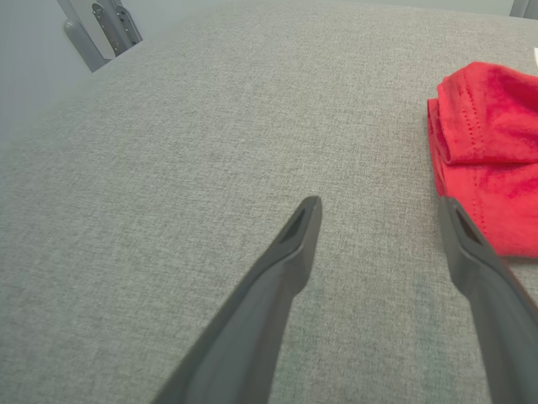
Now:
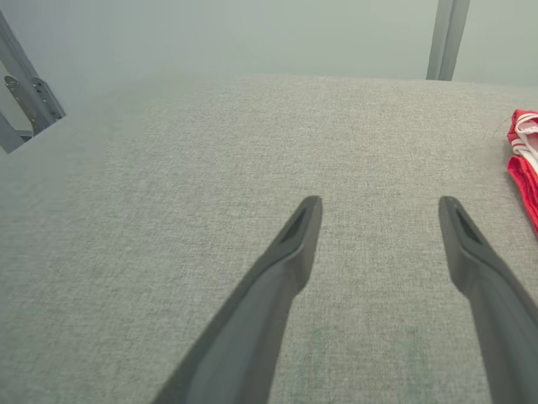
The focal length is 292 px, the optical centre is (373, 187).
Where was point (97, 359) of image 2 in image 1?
[222, 231]
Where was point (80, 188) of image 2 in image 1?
[188, 87]
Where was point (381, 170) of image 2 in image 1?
hidden
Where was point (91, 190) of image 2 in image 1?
[199, 89]
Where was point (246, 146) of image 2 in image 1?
[344, 61]
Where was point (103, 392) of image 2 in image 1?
[230, 260]
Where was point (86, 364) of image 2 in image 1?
[212, 234]
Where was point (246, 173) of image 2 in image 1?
[347, 84]
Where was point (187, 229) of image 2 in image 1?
[297, 129]
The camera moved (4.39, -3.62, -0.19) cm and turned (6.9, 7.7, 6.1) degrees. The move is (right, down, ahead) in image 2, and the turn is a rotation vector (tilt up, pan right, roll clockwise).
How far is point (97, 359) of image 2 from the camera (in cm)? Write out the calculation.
Match in image 1: (222, 231)
Lens distortion: too large to triangulate
Estimated depth ≈ 13.2 cm
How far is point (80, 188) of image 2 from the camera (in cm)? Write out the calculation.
Match in image 1: (188, 87)
Lens distortion: too large to triangulate
Estimated depth ≈ 21.3 cm
